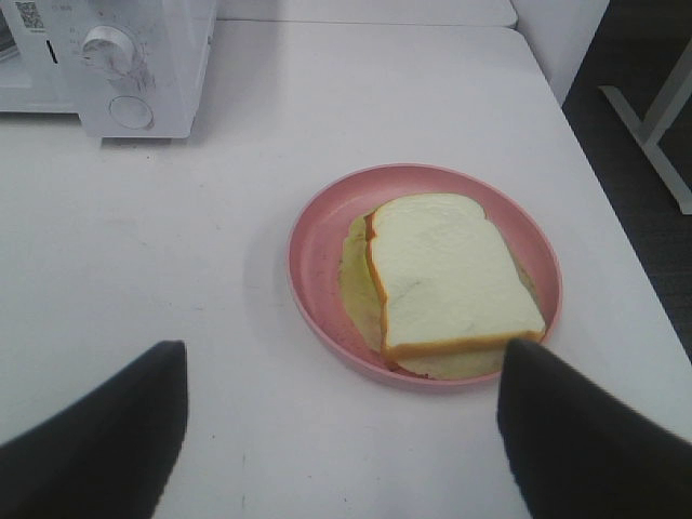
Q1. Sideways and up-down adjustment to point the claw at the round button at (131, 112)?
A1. Left 18.2 centimeters, then up 0.4 centimeters

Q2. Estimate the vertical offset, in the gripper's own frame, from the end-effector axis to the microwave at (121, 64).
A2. Up 4.8 centimeters

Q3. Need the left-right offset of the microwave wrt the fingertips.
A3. Left 16.8 centimeters

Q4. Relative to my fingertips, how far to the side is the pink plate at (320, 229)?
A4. Left 1.5 centimeters

